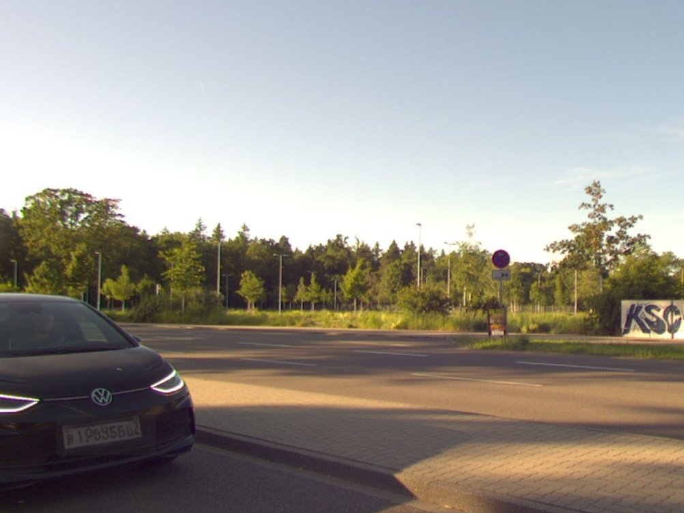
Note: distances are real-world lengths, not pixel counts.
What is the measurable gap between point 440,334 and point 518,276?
9307mm

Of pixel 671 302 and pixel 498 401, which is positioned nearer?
pixel 498 401

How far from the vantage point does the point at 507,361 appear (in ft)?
54.1

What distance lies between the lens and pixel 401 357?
17.9m

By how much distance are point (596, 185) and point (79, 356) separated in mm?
25471

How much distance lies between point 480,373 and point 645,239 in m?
17.3

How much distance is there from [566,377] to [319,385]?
4594 millimetres

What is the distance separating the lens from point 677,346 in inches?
795

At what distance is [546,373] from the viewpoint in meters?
13.1

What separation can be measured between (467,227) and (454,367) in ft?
136

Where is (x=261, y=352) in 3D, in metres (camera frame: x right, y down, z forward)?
(-2.31, 2.77, 20.63)

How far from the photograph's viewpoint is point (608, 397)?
958 cm

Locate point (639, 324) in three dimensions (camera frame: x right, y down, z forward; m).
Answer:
(11.27, 2.48, 24.48)

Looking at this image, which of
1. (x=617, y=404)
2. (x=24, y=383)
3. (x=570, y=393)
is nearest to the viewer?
(x=24, y=383)

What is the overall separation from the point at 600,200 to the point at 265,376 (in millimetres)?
19401

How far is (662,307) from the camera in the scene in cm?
2388

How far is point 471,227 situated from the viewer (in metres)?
55.0

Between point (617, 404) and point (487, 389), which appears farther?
point (487, 389)

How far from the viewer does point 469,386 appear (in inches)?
445

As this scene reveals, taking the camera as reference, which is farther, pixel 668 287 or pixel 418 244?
pixel 418 244

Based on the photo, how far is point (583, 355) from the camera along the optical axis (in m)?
17.9

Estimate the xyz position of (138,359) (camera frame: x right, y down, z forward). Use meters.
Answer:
(-1.78, 0.90, 6.35)

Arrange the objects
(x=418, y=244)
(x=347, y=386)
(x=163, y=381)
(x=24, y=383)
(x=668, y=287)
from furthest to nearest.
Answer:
(x=418, y=244) → (x=668, y=287) → (x=347, y=386) → (x=163, y=381) → (x=24, y=383)
